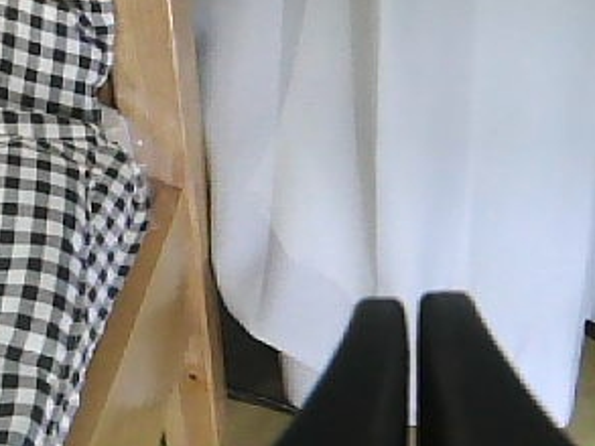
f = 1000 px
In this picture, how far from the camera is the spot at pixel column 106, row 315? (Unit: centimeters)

81.2 cm.

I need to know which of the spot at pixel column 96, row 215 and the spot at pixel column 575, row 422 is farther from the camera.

I'd go with the spot at pixel column 575, row 422.

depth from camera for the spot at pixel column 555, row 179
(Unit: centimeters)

The depth is 100.0 cm.

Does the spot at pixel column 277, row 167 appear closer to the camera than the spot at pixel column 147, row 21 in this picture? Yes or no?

No.

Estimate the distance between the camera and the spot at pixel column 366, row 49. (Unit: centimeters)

91.2 cm, roughly.

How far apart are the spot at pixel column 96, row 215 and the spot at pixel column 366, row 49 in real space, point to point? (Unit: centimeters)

Somewhere around 28.6 cm.

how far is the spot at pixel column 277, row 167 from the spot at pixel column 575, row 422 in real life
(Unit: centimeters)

53.7 cm or so.

